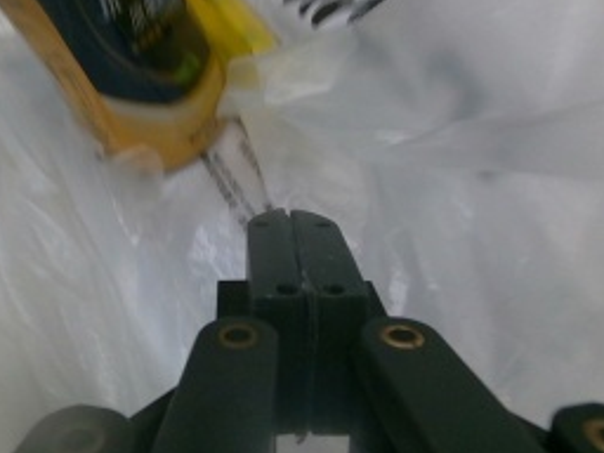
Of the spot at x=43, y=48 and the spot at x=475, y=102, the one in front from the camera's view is the spot at x=43, y=48.
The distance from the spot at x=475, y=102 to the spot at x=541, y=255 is 6.1 cm.
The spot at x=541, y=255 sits 18.4 cm from the camera.
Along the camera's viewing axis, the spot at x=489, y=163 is 19.0 cm out.
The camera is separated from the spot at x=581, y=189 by 19.0 cm.
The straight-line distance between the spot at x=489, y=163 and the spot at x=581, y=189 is 3.2 cm.
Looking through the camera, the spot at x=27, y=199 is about 18.3 cm away.
